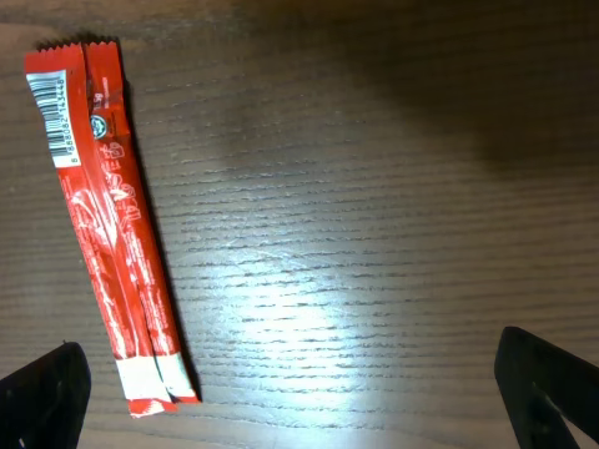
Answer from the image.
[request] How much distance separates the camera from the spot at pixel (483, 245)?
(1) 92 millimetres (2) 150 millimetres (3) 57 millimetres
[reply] 2
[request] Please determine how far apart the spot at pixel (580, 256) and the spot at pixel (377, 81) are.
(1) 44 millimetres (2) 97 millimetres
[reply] 2
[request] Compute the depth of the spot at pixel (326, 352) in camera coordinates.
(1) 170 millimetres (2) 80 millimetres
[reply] 1
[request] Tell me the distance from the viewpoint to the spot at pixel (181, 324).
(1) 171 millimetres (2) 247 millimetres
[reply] 1
